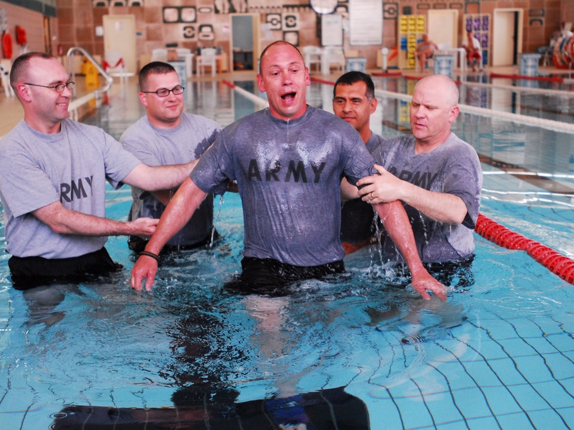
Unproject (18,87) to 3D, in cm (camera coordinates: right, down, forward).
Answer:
(-129, -61, 303)

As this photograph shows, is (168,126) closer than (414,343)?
No

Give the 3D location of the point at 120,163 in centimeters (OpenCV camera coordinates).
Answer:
(-91, -28, 345)

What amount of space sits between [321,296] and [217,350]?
2.21ft

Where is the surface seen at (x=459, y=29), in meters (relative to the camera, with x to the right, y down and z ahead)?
(7.65, -8.21, 28.21)

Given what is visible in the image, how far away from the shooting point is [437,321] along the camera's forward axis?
3118mm

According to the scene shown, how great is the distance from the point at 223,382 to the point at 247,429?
349 millimetres

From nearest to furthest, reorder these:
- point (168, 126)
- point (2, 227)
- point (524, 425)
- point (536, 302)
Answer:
point (524, 425) → point (536, 302) → point (168, 126) → point (2, 227)

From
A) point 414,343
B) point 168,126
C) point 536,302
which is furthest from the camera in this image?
point 168,126

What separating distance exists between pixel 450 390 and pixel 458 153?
1.29 metres

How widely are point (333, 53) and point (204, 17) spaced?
18.9ft

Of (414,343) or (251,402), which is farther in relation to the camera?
(414,343)

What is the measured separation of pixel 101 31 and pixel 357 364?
2598cm

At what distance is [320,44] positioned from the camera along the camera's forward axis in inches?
1083

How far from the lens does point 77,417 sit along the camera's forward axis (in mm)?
2319

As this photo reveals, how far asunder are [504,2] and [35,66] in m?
28.5

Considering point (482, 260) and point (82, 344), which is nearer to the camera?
point (82, 344)

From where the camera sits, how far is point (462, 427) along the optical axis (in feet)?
7.35

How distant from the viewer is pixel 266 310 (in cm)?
309

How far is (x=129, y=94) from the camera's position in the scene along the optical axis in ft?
55.1

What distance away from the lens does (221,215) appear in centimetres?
575

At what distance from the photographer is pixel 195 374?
263cm

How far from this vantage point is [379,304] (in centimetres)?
333
